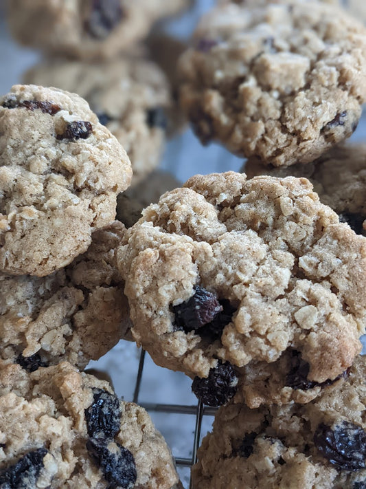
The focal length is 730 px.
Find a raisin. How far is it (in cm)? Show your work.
Position in the image: (302, 375)
Endpoints: (289, 372), (345, 377)
Apparent span = sqrt((345 - 289)^2 + (377 - 372)^2) = 56 px
Physical span ≈ 1.4 cm
Depth = focal length * physical span / apparent span = 730 * 1.4 / 56 = 18.2 cm
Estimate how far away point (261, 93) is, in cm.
22.5
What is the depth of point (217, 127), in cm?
23.5
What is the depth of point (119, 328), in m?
0.201
